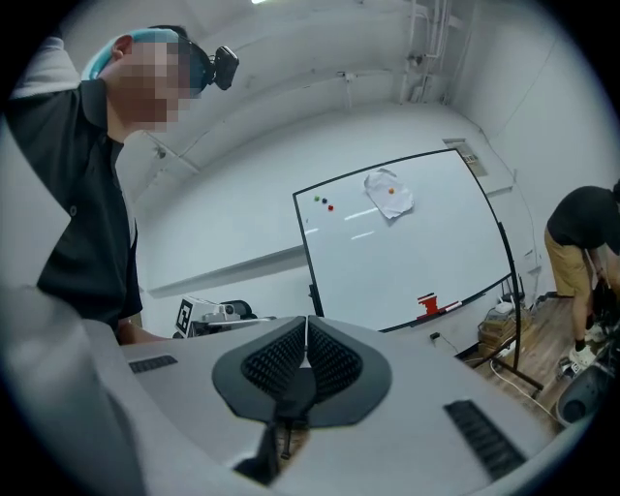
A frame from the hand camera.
1. distance camera the spot at pixel (210,209)
1.51 m
2. what is distance of the spot at pixel (195,237) to the camera
1.51 m
3. Estimate the distance from the camera to the spot at pixel (253,172).
1.46 m
4. Straight-line distance, the spot at pixel (332,124) to the spot at pixel (260,197)?
1.19 m
5. How far is the spot at pixel (264,262) from where the picture was taken?
1.36 m
